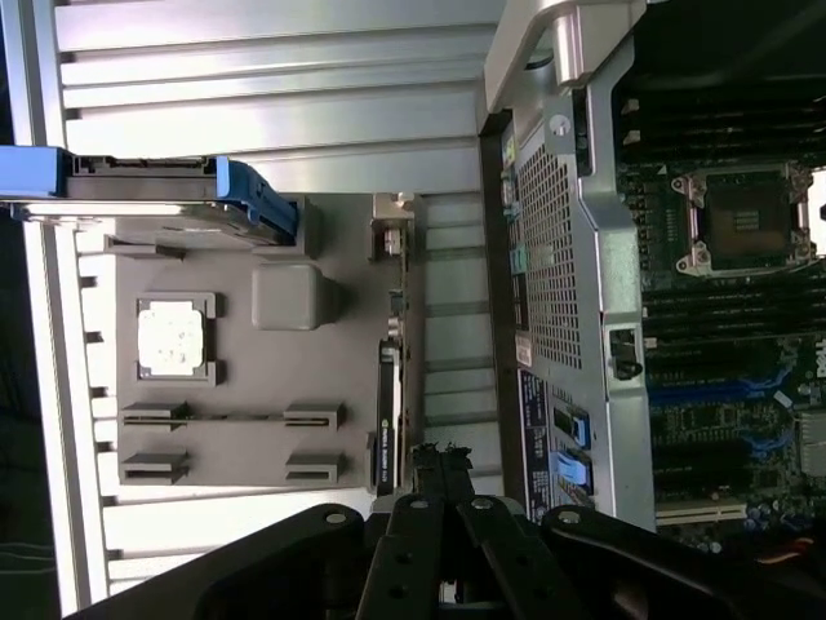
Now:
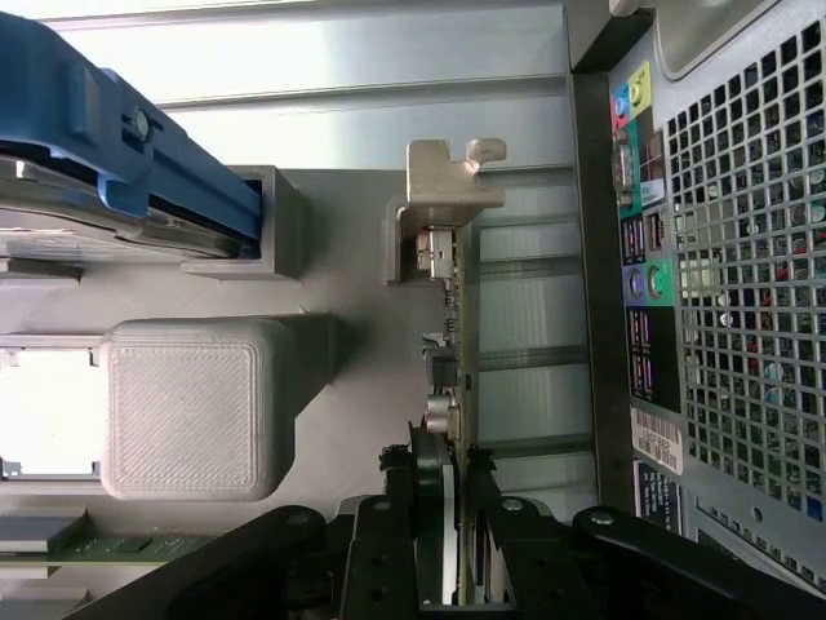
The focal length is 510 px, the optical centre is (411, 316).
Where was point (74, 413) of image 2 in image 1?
[183, 338]
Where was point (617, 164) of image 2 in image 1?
[503, 191]
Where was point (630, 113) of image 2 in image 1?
[508, 161]
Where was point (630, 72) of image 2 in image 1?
[507, 138]
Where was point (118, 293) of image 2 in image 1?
[205, 268]
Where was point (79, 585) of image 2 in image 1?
[182, 447]
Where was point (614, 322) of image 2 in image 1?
[505, 284]
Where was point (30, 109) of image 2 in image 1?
[240, 190]
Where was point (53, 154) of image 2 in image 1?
[241, 202]
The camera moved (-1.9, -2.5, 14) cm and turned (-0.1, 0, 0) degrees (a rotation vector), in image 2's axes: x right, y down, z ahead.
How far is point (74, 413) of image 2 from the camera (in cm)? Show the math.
Same point in image 1: (183, 338)
Lens distortion: small
Corrected for the turn = (183, 338) rotated by (0.1, 0, 0) degrees = (183, 337)
Parallax in x = 183 − 74 = 109 px
Pixels from centre = 183 − 411 = -228 px
Depth = (focal length × move right − pixels from centre × move ahead) ÷ parallax = (510 × (-1.9) − (-228) × 14) ÷ 109 = (-969 − (-3192)) ÷ 109 = 2223 ÷ 109 = 20.4 cm
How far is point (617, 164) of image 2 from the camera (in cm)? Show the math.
Same point in image 1: (503, 191)
Lens distortion: small
Corrected for the turn = (503, 191) rotated by (0.1, 0, 0) degrees = (503, 190)
Parallax in x = 503 − 617 = -114 px
Pixels from centre = 503 − 411 = 92 px
Depth = (focal length × move right − pixels from centre × move ahead) ÷ parallax = (510 × (-1.9) − 92 × 14) ÷ (-114) = (-969 − 1288) ÷ (-114) = -2257 ÷ (-114) = 19.8 cm
